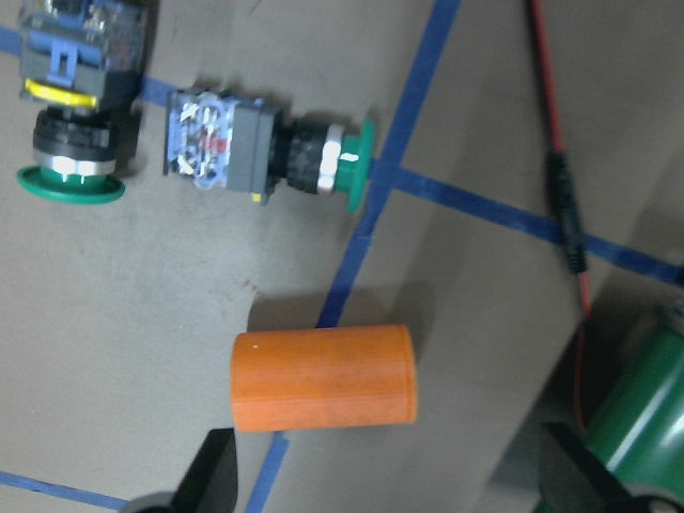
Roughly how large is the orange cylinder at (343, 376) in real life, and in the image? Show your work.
Real size ≈ 8.0 cm
Edges: (231, 383), (415, 373)
Size in the image = √((415 - 231)² + (383 - 373)²) = 184 px
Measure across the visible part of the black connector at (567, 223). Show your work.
Real size ≈ 5.8 cm
Edges: (553, 153), (578, 272)
Size in the image = √((578 - 553)² + (272 - 153)²) = 122 px
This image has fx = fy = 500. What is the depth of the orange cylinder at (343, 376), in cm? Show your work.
Distance = focal length · real size / size in the image = 500 · 8.0 / 184 = 21.7 cm
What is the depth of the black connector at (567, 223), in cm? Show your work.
Distance = focal length · real size / size in the image = 500 · 5.8 / 122 = 23.8 cm
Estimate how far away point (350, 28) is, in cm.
20.1
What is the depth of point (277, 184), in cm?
22.3
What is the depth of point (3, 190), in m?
0.219
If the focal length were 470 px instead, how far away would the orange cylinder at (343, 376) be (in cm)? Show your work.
Distance = focal length · real size / size in the image = 470 · 8.0 / 184 = 20.4 cm
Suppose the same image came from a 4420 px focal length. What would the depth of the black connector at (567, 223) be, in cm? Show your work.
Distance = focal length · real size / size in the image = 4420 · 5.8 / 122 = 210.1 cm
